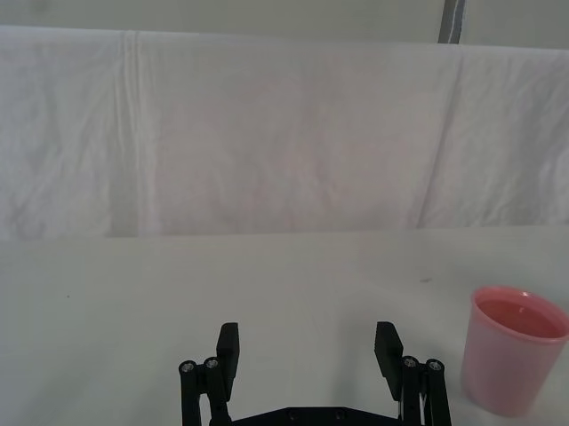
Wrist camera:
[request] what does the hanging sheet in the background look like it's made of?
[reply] thin white fabric
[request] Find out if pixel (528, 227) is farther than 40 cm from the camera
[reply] Yes.
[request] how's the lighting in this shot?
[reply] it's fairly dim and flat, with muted colours.
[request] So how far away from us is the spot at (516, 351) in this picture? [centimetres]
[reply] Roughly 25.1 cm.
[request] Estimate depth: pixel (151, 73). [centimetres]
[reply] Roughly 50.3 cm.
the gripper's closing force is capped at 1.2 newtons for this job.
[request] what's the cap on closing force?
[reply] 1.2 newtons
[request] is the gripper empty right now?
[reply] yes, nothing's between the fingers
